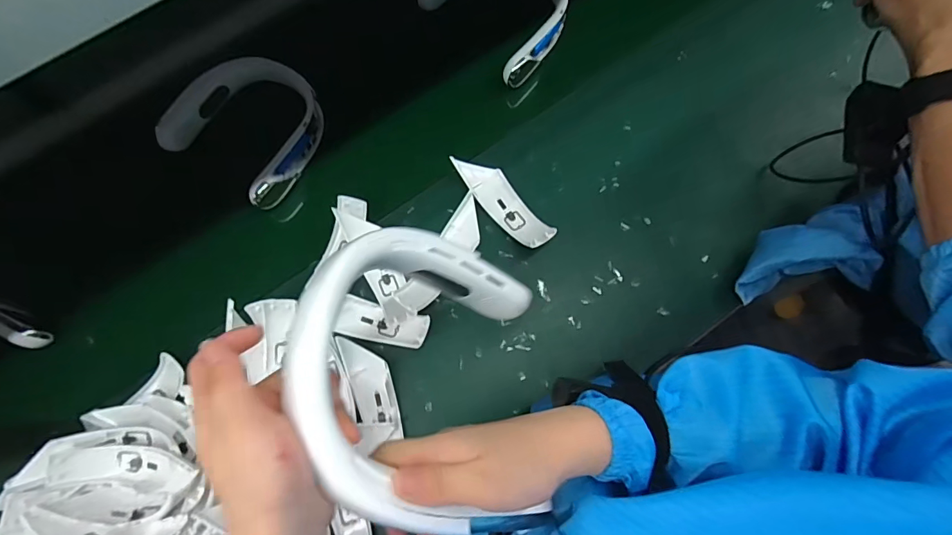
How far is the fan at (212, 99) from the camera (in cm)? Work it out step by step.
Endpoints: (188, 85), (309, 161)
Actual size: about 21.5 cm
Apparent size = sqrt((309 - 188)^2 + (161 - 85)^2) = 143 px
Focal length: about 440 px
Depth = focal length * actual size / apparent size = 440 * 21.5 / 143 = 66.2 cm
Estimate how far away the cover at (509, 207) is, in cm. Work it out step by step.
Endpoints: (450, 156), (537, 248)
Actual size: about 17.6 cm
Apparent size = sqrt((537 - 450)^2 + (248 - 156)^2) = 127 px
Depth = focal length * actual size / apparent size = 440 * 17.6 / 127 = 61.0 cm
